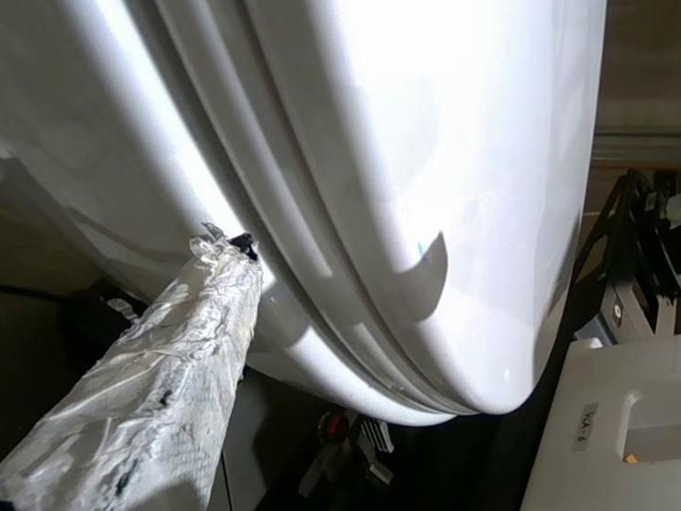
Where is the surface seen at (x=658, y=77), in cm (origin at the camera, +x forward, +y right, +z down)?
(148.6, 84.9, -48.0)

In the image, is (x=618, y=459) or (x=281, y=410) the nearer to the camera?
(x=618, y=459)

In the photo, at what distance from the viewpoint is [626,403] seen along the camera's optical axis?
1.170 feet

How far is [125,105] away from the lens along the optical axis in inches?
4.94

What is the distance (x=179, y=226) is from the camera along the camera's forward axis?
141 mm

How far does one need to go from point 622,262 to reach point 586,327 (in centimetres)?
11.8

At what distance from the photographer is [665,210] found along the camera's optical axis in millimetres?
609

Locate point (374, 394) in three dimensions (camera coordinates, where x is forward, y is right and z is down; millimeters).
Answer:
(207, 12, 49)

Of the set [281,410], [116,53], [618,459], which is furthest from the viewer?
[281,410]

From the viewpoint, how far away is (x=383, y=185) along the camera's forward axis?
13.5 centimetres

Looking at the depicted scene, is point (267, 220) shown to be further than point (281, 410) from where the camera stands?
No

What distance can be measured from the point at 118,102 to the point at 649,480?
1.040 feet

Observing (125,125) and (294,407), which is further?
(294,407)

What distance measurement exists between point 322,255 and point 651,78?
165.7 cm

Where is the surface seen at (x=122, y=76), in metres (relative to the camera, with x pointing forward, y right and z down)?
(0.122, -0.041, -0.034)

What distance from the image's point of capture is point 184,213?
138 mm

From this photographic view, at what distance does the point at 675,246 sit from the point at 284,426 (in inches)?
17.27

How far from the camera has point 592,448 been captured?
341 millimetres

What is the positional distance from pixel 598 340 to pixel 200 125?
1.312 feet

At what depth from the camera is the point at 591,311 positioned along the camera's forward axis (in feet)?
1.569

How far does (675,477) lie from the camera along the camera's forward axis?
0.293 metres

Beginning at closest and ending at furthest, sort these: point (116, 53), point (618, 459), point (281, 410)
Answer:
point (116, 53), point (618, 459), point (281, 410)

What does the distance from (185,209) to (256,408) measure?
12.89 inches
